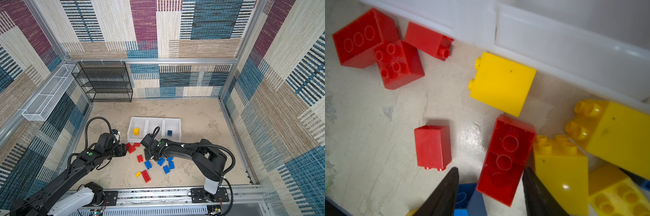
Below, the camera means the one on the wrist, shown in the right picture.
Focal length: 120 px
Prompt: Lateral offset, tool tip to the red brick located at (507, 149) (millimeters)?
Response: 12 millimeters to the right

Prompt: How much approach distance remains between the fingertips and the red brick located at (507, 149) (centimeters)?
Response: Approximately 1 centimeter

